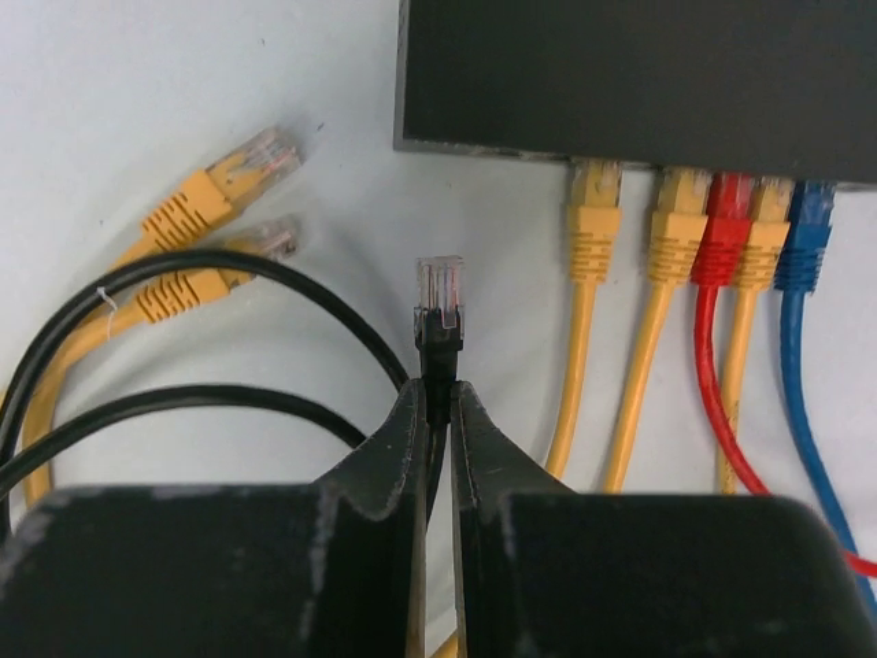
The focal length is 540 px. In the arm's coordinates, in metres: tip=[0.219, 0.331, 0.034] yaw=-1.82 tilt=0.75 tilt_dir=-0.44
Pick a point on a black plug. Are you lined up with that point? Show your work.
Black plug: pixel (439, 295)
Where the gripper would land, going straight down: (430, 377)
Error right in the image ≈ -0.001 m
Error up in the image ≈ 0.029 m
Image right, in the arm's axes = (cos(yaw), sin(yaw)) = (cos(-1.82), sin(-1.82)) = (-0.247, -0.969)
Image up, in the arm's axes = (-sin(yaw), cos(yaw)) = (0.969, -0.247)
Move = error right × image right + error up × image up = -0.001 × (-0.247, -0.969) + 0.029 × (0.969, -0.247) = (0.028, -0.006) m
New position = tip + move = (0.219, 0.331) + (0.028, -0.006) = (0.247, 0.325) m
Length of the move = √(0.028² + (-0.006)²) = 0.029 m
Lined up (within 0.02 m)? 0.029 ≥ 0.02, so no
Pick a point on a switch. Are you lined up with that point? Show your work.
Switch: pixel (644, 69)
Where the gripper would land, going straight down: (430, 377)
Error right in the image ≈ 0.053 m
Error up in the image ≈ 0.086 m
Image right, in the arm's axes = (cos(yaw), sin(yaw)) = (cos(-1.82), sin(-1.82)) = (-0.247, -0.969)
Image up, in the arm's axes = (-sin(yaw), cos(yaw)) = (0.969, -0.247)
Move = error right × image right + error up × image up = 0.053 × (-0.247, -0.969) + 0.086 × (0.969, -0.247) = (0.070, -0.073) m
New position = tip + move = (0.219, 0.331) + (0.070, -0.073) = (0.289, 0.258) m
Length of the move = √(0.070² + (-0.073)²) = 0.101 m
Lined up (within 0.02 m)? 0.101 ≥ 0.02, so no
